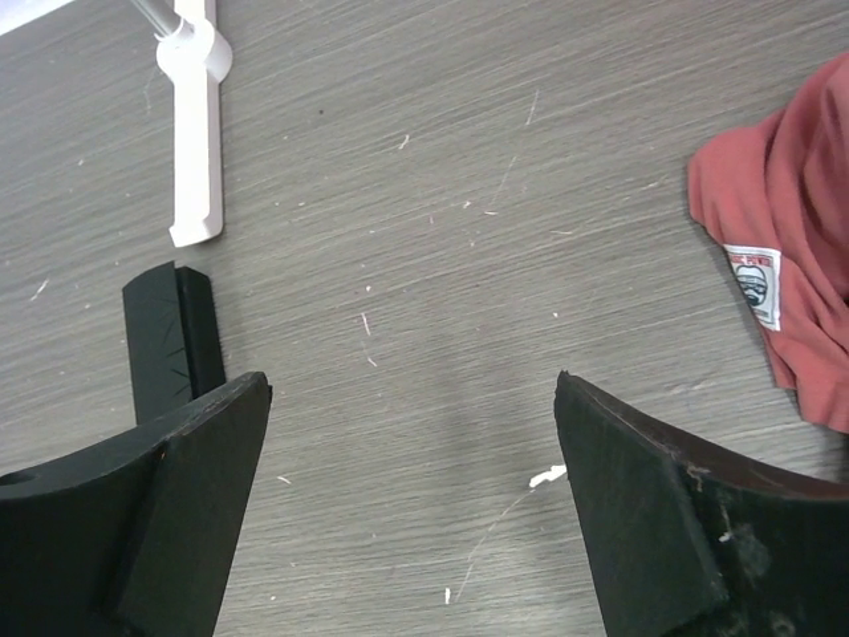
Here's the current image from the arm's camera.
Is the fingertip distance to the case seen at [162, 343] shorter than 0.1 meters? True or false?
False
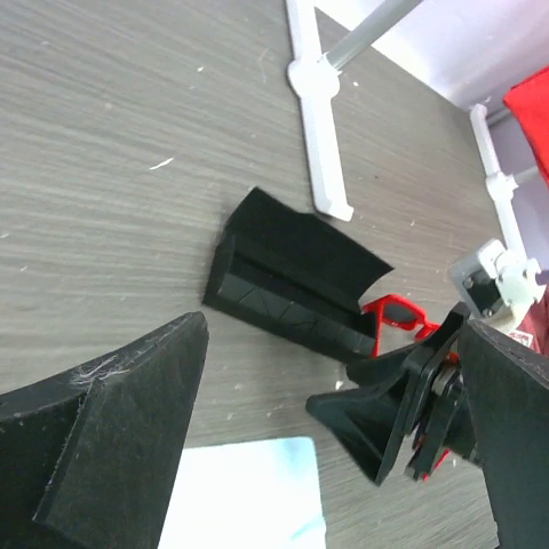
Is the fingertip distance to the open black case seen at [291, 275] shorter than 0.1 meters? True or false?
False
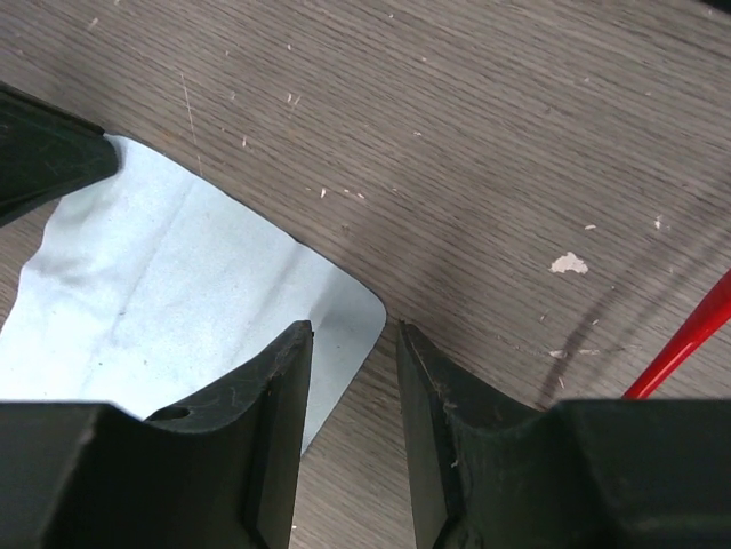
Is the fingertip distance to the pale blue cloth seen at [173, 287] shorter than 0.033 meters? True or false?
False
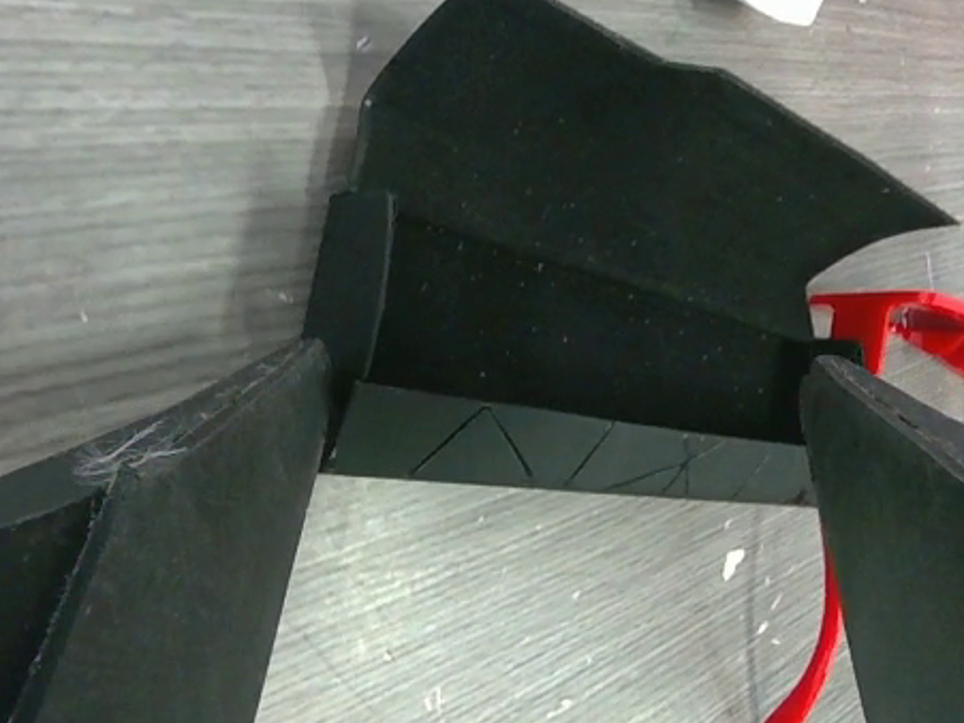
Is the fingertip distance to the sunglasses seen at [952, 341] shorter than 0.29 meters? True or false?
True
